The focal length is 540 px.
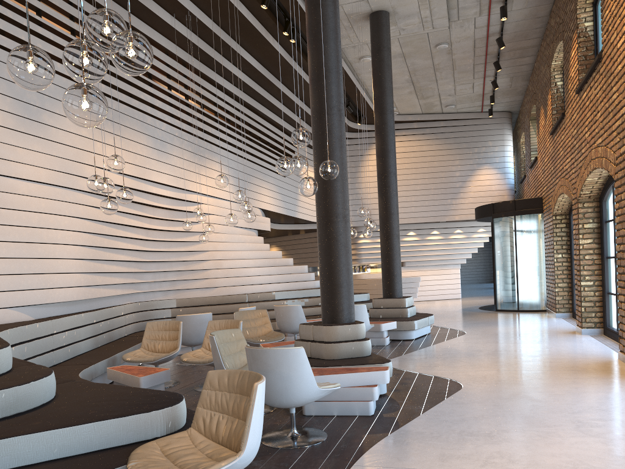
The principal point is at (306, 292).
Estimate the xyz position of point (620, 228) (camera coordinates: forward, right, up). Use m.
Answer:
(6.40, 3.74, 0.76)

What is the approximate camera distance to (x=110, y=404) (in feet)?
10.8

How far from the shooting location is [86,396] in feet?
11.6

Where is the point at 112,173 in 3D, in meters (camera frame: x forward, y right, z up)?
(7.72, -2.78, 1.71)

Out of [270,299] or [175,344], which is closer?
[175,344]

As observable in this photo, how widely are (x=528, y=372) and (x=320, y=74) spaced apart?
4.07 meters

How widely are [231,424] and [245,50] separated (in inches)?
377

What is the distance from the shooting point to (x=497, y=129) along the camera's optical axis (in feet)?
57.5

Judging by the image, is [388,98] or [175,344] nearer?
[175,344]

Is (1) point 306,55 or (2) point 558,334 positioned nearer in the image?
(2) point 558,334

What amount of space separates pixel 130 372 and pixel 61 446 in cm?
270

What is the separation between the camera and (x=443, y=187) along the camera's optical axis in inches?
698

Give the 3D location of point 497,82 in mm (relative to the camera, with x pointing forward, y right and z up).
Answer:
(14674, 5222, 5724)

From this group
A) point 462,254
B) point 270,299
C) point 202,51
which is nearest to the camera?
point 202,51

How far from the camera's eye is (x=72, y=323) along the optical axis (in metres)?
6.73

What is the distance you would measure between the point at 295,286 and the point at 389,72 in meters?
4.67

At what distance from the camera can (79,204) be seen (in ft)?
23.2

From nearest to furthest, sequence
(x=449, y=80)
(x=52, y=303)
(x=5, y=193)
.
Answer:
(x=5, y=193) < (x=52, y=303) < (x=449, y=80)

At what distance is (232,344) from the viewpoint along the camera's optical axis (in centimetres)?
541

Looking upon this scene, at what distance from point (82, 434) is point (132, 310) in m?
6.81

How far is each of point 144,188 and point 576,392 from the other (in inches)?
262

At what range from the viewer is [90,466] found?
2728 millimetres

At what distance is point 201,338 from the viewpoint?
8.02 meters
